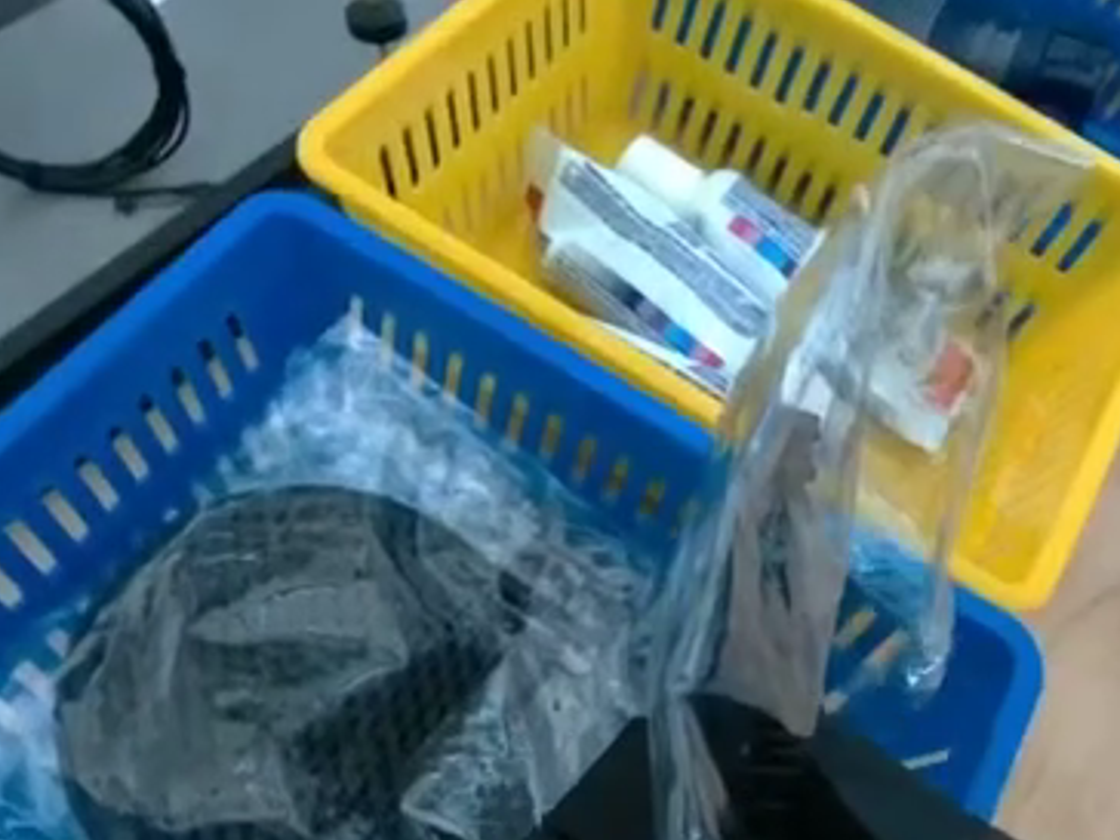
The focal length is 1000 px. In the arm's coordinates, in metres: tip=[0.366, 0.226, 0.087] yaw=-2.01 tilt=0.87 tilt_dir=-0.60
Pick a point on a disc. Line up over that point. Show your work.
Disc: pixel (764, 536)
Going straight down, the gripper lands at: (728, 738)
Error right in the image: about -0.004 m
Error up in the image: about 0.010 m
Image right, in the arm's axes = (cos(yaw), sin(yaw)) = (cos(-2.01), sin(-2.01)) = (-0.425, -0.905)
Image up, in the arm's axes = (-sin(yaw), cos(yaw)) = (0.905, -0.425)
Move = error right * image right + error up * image up = -0.004 * (-0.425, -0.905) + 0.010 * (0.905, -0.425) = (0.011, -0.001) m
Target = tip + move = (0.366, 0.226) + (0.011, -0.001) = (0.377, 0.225) m
Length of the move = sqrt(0.011^2 + (-0.001)^2) = 0.011 m
Lined up before the move (within 0.02 m)? 0.011 < 0.02, so yes
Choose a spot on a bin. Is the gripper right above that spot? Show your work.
Bin: pixel (10, 583)
Going straight down, the gripper lands at: (728, 738)
Error right in the image: about -0.102 m
Error up in the image: about 0.037 m
Image right, in the arm's axes = (cos(yaw), sin(yaw)) = (cos(-2.01), sin(-2.01)) = (-0.425, -0.905)
Image up, in the arm's axes = (-sin(yaw), cos(yaw)) = (0.905, -0.425)
Move = error right * image right + error up * image up = -0.102 * (-0.425, -0.905) + 0.037 * (0.905, -0.425) = (0.077, 0.077) m
Target = tip + move = (0.366, 0.226) + (0.077, 0.077) = (0.443, 0.303) m
Length of the move = sqrt(0.077^2 + 0.077^2) = 0.109 m
Lined up (within 0.02 m)? 0.109 >= 0.02, so no
